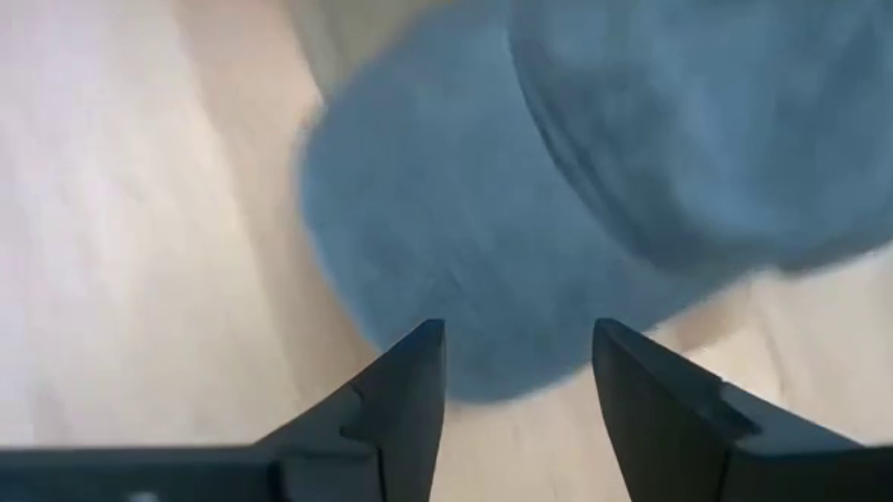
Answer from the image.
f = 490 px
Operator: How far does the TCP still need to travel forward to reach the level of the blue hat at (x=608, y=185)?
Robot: ~3.7cm
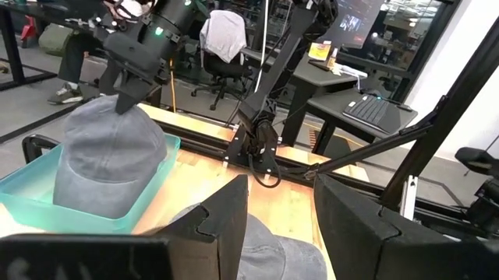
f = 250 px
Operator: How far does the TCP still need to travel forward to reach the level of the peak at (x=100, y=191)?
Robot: ~25.1cm
